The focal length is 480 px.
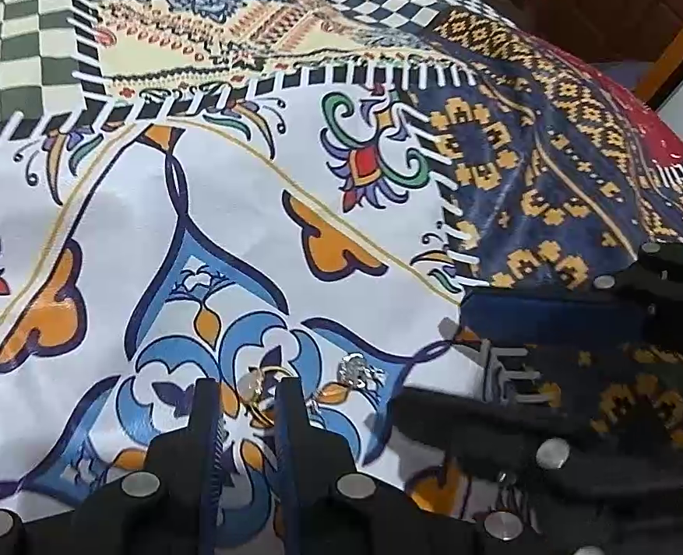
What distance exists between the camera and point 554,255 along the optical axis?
18.1cm

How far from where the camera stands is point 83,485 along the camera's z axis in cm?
10.0

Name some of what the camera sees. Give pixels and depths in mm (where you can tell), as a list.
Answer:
- gold ring [262, 385]
- patterned bedspread [172, 209]: 127 mm

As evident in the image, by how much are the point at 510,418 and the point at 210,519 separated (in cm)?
6.8

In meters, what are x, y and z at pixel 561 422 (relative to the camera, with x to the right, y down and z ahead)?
(0.051, 0.032, 0.096)

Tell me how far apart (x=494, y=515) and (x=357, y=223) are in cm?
10.8

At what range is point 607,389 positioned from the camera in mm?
144

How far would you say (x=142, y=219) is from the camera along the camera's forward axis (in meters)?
0.123

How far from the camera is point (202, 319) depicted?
130 mm

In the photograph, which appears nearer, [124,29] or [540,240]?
[124,29]

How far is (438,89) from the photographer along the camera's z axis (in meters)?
0.194

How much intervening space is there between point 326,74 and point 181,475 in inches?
5.60

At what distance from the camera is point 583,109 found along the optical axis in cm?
20.2

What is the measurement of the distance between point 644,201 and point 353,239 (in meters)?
0.150

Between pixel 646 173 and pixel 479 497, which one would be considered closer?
pixel 479 497

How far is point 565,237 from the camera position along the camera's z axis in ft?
0.597

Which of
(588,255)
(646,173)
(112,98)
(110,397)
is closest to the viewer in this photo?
(110,397)

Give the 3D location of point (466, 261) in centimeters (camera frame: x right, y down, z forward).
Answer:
(4.9, -0.6, 18.3)
